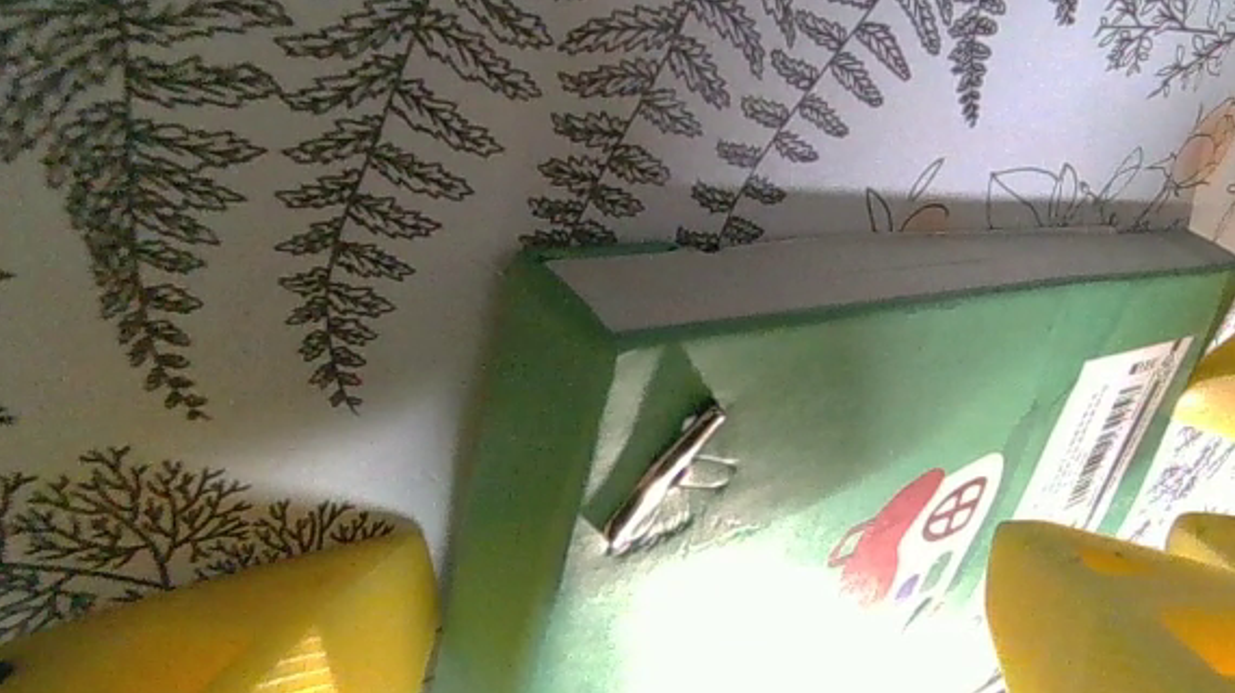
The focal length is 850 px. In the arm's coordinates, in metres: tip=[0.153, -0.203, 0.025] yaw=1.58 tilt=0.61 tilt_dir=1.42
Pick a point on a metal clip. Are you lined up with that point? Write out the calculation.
Metal clip: at (664, 479)
Where the gripper would land if lowered straight down: (708, 561)
Offset right in the image ≈ -0.008 m
Offset up in the image ≈ 0.021 m
Image right, in the arm's axes = (cos(yaw), sin(yaw)) = (cos(1.58), sin(1.58)) = (-0.009, 1.000)
Image up, in the arm's axes = (-sin(yaw), cos(yaw)) = (-1.000, -0.009)
Move = offset right · image right + offset up · image up = -0.008 · (-0.009, 1.000) + 0.021 · (-1.000, -0.009) = (-0.021, -0.008) m
Goal = tip + move = (0.153, -0.203) + (-0.021, -0.008) = (0.132, -0.211) m
Length of the move = √((-0.021)² + (-0.008)²) = 0.022 m
Lined up (within 0.02 m)? 0.022 ≥ 0.02, so no
